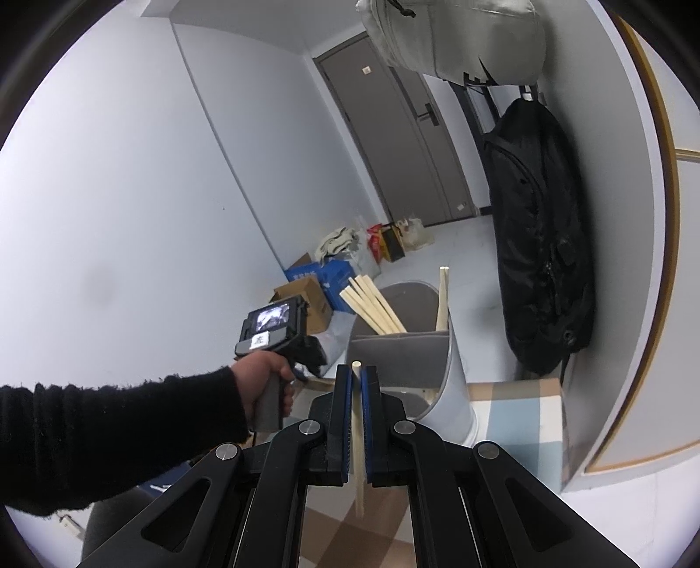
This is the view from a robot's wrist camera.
Given the black bag at (538, 227) and the grey utensil holder at (455, 385), the farther one from the lens is the black bag.
In camera coordinates, the checked tablecloth at (516, 433) has a depth of 23.3 cm.
In terms of distance to the camera, between the spot at (462, 275) and the spot at (334, 126) the larger belongs to the spot at (334, 126).
The camera is separated from the spot at (380, 278) by 177.1 cm.
From the camera's viewpoint, the farther of the spot at (261, 265) and the spot at (148, 379) is the spot at (261, 265).
